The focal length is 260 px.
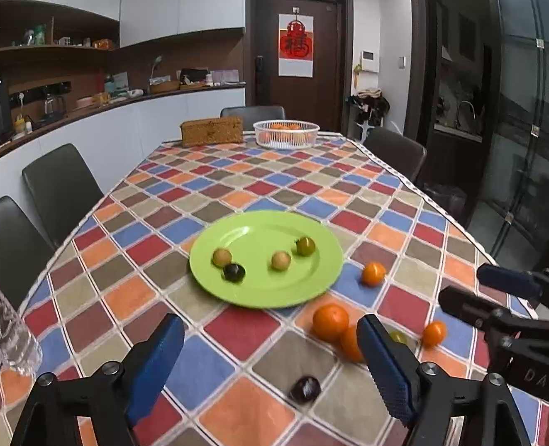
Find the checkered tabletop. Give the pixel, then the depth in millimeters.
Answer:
[232, 183], 631 millimeters

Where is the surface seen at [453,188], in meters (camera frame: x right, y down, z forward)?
(1.757, -0.381, 2.051)

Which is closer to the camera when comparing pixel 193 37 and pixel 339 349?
pixel 339 349

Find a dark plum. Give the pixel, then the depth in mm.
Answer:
[305,389], 188 mm

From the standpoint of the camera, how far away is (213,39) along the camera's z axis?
1748 millimetres

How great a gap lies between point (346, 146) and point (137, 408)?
1076 millimetres

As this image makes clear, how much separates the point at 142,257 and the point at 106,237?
135mm

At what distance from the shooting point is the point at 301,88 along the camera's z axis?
7.400 ft

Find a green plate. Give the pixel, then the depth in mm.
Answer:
(257, 291), 308 mm

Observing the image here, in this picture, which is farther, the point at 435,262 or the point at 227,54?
the point at 227,54

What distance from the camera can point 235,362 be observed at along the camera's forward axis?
231 mm

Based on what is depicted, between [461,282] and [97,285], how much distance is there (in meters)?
0.582

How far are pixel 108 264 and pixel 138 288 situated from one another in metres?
0.098

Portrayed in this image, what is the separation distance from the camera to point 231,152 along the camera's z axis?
2.878 ft

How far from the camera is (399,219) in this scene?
0.493m

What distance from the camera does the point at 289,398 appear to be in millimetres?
198

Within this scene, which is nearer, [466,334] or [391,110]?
[466,334]

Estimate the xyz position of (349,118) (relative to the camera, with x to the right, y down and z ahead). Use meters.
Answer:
(0.717, -1.019, 2.257)

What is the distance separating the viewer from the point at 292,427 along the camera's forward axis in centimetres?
17.1

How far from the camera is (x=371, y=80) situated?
6.761 feet
